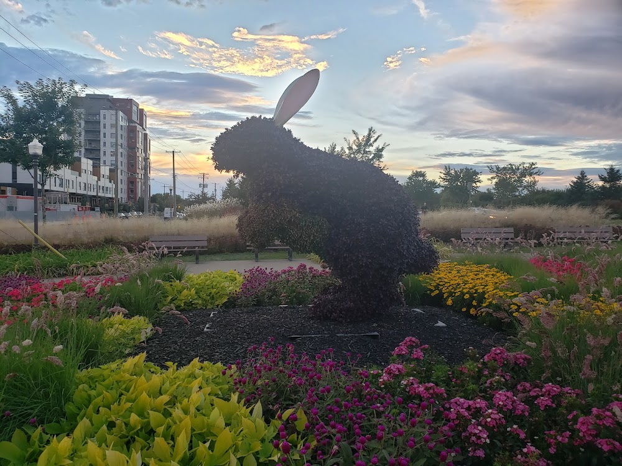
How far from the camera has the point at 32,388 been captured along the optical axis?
7.95 ft

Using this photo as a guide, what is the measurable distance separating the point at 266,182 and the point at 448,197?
43.5 meters

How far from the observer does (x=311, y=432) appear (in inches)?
86.0

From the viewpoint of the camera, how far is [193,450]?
1.92 metres

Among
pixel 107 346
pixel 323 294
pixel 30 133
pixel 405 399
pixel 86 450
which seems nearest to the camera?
pixel 86 450

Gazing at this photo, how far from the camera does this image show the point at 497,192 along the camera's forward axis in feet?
143

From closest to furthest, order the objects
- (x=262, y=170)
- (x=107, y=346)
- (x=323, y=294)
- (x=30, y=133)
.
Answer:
(x=107, y=346) < (x=262, y=170) < (x=323, y=294) < (x=30, y=133)

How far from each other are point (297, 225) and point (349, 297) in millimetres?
1033

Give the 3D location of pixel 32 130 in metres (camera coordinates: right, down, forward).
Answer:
(-12.43, -4.60, 19.52)

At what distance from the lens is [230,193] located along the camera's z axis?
38.3 m

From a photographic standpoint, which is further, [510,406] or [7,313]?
[7,313]

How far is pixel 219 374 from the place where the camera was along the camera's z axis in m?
2.94

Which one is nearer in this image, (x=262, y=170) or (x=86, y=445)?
(x=86, y=445)

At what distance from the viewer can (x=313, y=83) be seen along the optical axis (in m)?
4.91

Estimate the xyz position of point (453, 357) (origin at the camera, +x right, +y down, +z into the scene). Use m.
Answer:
(1.27, 1.11, 3.89)

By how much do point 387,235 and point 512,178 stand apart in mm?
43522

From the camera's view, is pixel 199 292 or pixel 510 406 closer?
pixel 510 406

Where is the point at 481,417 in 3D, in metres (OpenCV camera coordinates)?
(0.83, 0.90, 2.12)

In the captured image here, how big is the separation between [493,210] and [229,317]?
19.3 meters

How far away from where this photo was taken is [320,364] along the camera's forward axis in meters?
2.83

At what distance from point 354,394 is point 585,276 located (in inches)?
143

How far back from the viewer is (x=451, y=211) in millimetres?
19250

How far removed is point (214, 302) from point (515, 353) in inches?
161
